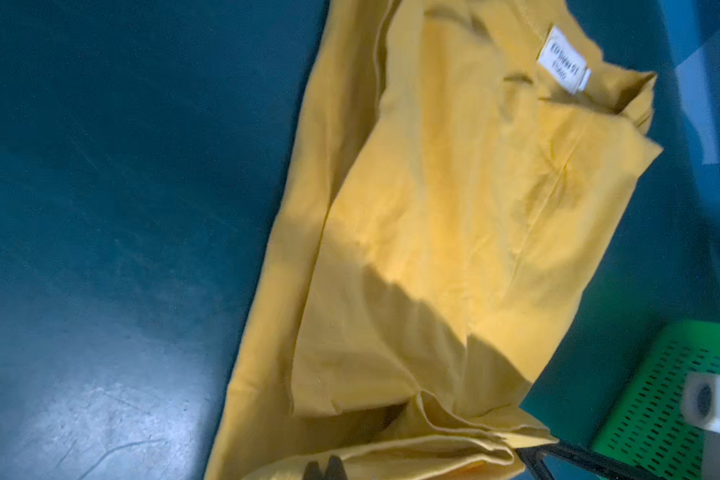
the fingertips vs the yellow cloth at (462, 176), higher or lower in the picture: lower
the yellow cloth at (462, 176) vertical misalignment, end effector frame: up 2.0 in
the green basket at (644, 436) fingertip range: 17.3 in
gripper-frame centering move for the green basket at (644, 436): right 13.5 in, down 8.6 in
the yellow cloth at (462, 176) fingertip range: 5.6 in
